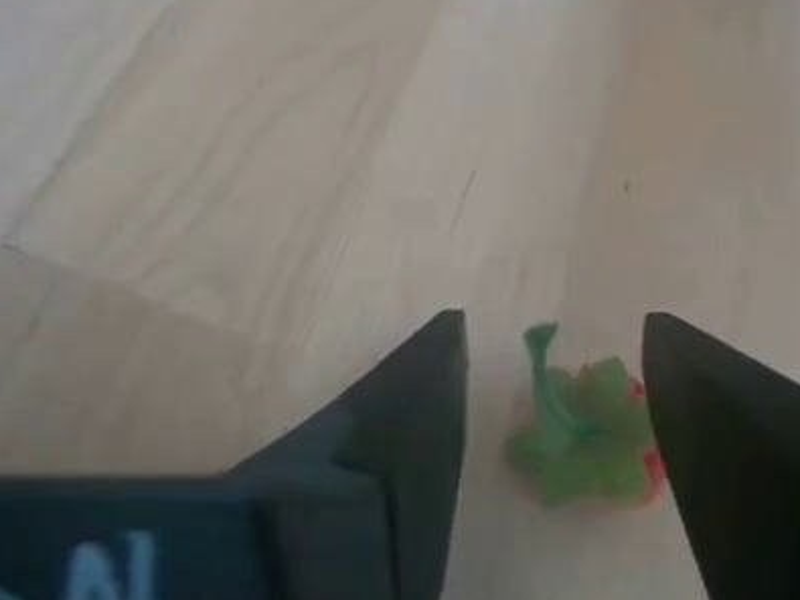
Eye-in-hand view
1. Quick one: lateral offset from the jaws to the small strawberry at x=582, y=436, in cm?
0.7 cm to the right
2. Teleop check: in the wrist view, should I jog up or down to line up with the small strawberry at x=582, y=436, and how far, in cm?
1.7 cm down
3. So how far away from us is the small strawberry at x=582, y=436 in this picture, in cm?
around 11.5 cm
